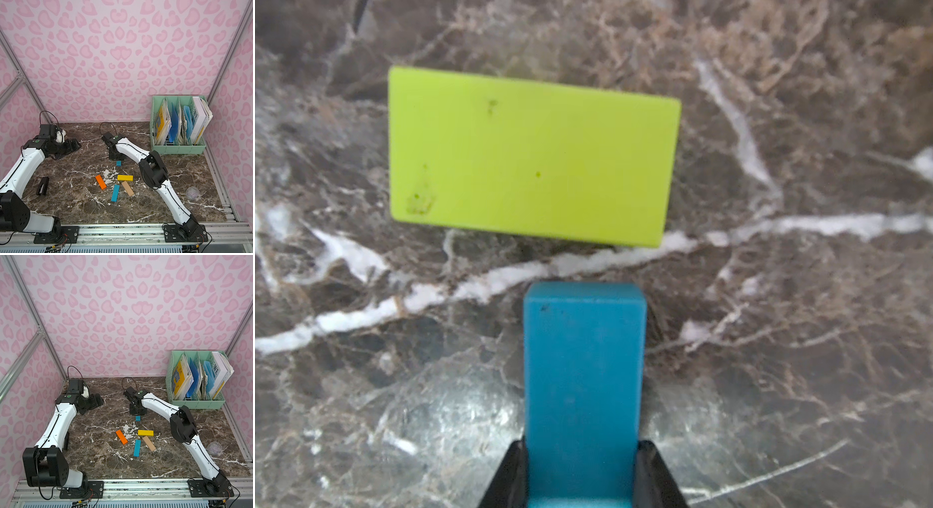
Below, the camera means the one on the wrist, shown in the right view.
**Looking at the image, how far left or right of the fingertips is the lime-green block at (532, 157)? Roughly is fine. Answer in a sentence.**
Measured sideways from the fingers, the position of the lime-green block at (532, 157) is 11 mm left.

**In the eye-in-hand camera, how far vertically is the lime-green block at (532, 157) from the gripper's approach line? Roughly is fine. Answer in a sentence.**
For the arm to point straight at the lime-green block at (532, 157), its up/down shift in the gripper's own frame is 76 mm up.

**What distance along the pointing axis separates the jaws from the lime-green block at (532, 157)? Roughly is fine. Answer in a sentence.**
Along the tool axis, the lime-green block at (532, 157) sits beyond the tool tip by 10 mm.

